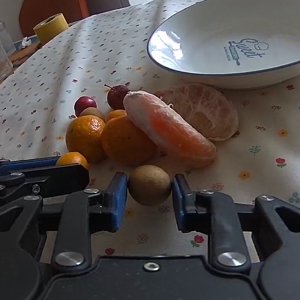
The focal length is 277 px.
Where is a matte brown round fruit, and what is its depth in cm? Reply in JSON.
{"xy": [150, 184], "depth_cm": 12.9}
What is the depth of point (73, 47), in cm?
46.2
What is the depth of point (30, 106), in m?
0.358
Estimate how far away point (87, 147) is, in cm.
21.2
